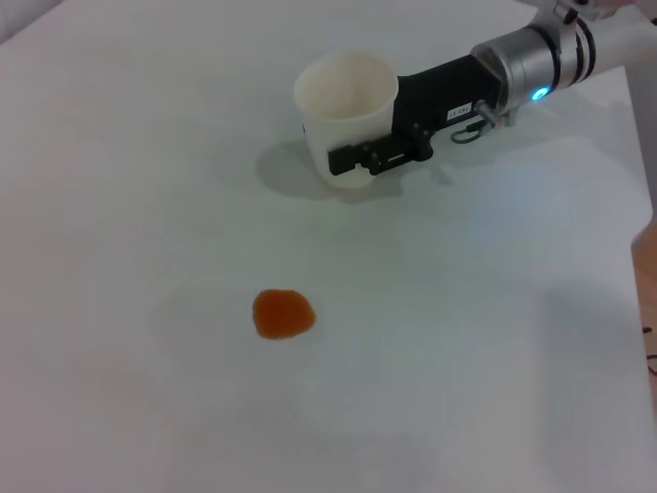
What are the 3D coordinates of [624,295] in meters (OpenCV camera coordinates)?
(0.220, 0.034, 0.460)

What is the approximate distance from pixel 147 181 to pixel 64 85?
14.1cm

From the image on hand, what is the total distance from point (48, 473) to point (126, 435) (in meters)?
0.039

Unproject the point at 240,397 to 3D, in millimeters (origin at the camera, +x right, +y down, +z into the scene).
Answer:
(-45, 83, 350)

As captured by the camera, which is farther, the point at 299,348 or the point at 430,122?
the point at 430,122

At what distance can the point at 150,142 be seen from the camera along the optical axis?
0.499m

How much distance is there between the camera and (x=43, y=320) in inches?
14.39

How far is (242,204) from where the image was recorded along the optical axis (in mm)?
464

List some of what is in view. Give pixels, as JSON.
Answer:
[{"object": "cup", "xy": [346, 114]}]

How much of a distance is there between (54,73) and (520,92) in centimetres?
38.7

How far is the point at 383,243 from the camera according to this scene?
0.458 m

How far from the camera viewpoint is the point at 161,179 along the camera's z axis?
1.542ft

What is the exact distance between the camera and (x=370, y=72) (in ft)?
1.456

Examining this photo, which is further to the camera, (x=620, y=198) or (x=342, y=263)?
(x=620, y=198)

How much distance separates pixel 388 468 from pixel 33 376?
19.7cm

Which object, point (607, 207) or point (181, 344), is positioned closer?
point (181, 344)

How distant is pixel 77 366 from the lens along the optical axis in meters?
0.348

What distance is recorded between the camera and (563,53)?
18.31 inches
